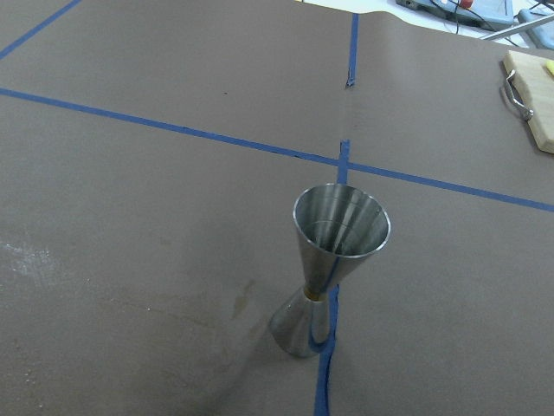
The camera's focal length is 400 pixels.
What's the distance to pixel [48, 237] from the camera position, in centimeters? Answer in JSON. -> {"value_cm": 30.4}
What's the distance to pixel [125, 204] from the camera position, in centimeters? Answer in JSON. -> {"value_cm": 33.6}
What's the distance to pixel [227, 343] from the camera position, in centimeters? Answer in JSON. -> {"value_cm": 26.6}
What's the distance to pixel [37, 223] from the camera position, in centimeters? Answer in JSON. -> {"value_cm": 31.1}
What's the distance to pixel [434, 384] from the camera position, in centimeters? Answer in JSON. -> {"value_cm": 26.6}
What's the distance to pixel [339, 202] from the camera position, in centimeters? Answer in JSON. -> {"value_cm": 21.4}
